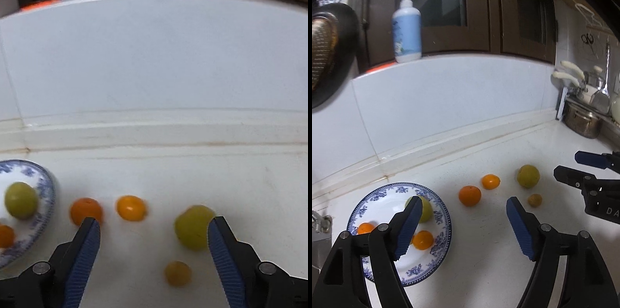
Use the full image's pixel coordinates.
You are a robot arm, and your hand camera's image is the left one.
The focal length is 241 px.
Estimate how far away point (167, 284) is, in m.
0.215
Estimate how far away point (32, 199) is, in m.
0.272
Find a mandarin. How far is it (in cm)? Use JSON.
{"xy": [131, 207], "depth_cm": 26.7}
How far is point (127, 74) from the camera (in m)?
0.336
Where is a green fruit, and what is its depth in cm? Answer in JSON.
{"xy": [20, 200], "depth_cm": 26.2}
